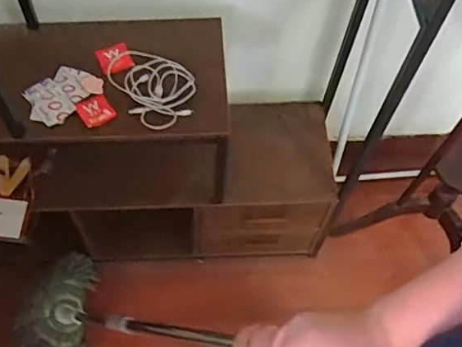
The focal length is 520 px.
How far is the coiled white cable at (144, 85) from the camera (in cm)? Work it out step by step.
Edge pixels: (107, 80), (195, 80)
Real span ≈ 17.1 cm
Span in pixels = 195 − 107 = 88 px
Depth = focal length × real span ÷ span in pixels = 520 × 17.1 ÷ 88 = 101.0 cm
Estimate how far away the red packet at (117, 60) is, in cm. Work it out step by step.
Edge pixels: (99, 65), (129, 54)
Real span ≈ 6.5 cm
Span in pixels = √((129 − 99)² + (65 − 54)²) = 32 px
Depth = focal length × real span ÷ span in pixels = 520 × 6.5 ÷ 32 = 105.6 cm
